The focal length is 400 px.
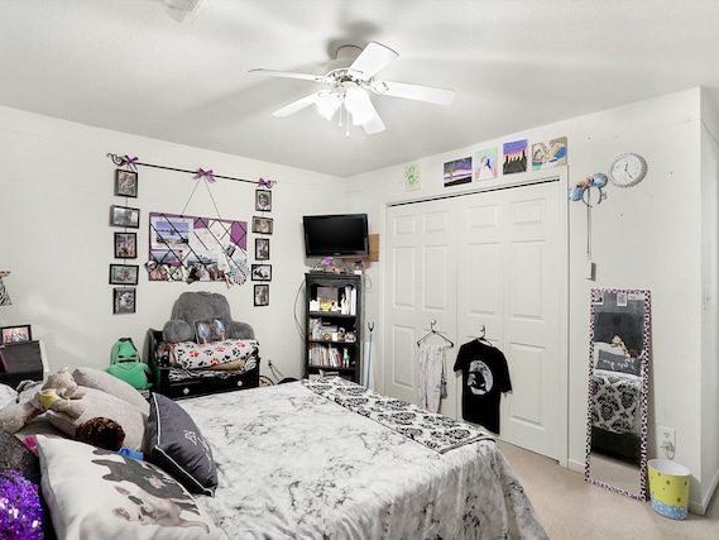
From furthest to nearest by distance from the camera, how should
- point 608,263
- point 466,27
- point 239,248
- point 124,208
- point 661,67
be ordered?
1. point 239,248
2. point 124,208
3. point 608,263
4. point 661,67
5. point 466,27

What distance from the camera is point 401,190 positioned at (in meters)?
4.22

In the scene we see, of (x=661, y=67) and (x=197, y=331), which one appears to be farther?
(x=197, y=331)

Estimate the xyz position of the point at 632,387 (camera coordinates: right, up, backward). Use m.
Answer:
(1.80, -0.77, -2.64)

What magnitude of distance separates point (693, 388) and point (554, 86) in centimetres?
203

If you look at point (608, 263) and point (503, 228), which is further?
point (503, 228)

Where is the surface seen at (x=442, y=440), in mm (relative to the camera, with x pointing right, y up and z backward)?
(385, -786, -1849)

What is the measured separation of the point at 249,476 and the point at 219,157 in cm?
319

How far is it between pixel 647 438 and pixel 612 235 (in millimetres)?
1350

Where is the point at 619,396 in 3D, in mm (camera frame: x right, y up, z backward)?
(1745, -847, -2683)

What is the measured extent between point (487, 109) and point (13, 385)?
3.39 m

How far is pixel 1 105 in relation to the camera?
2.86 meters

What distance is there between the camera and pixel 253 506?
1.34m

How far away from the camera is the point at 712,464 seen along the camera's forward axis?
104 inches

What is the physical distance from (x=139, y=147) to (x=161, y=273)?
111 centimetres

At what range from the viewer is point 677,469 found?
7.98ft

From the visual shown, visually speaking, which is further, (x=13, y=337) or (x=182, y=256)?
(x=182, y=256)

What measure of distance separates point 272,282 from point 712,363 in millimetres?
3697

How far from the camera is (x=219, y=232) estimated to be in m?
3.92

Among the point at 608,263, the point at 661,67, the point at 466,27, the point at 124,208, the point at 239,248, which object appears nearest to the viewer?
the point at 466,27

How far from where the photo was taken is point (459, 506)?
1637 millimetres

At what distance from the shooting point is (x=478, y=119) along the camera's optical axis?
9.84ft

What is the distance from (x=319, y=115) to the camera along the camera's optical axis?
2.98 metres
